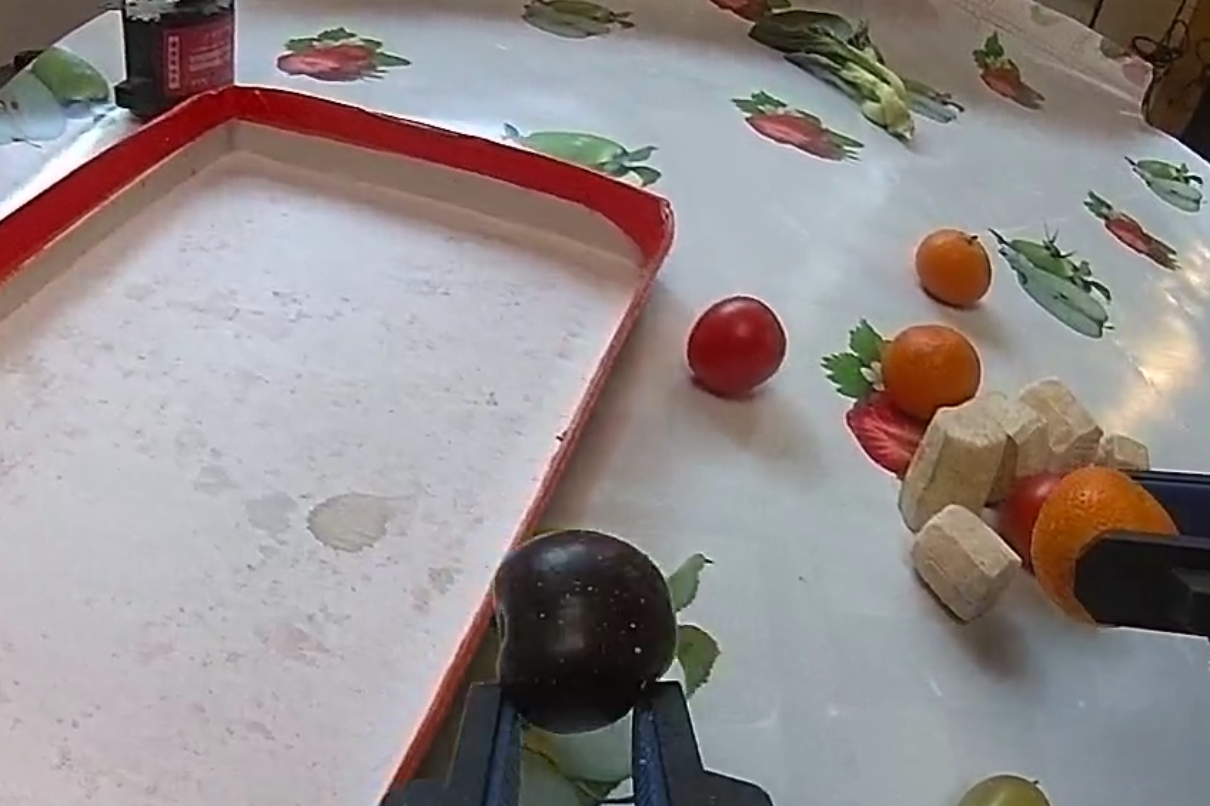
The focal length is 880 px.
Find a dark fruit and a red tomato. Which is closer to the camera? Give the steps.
Dark fruit: at (587, 625), depth ≈ 11.3 cm
Red tomato: at (738, 341), depth ≈ 27.2 cm
Depths: 11.3 < 27.2
Answer: dark fruit
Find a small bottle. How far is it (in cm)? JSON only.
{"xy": [183, 19], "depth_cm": 34.1}
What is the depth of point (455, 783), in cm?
9.6
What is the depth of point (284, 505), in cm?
22.3
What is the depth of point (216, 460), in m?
0.23
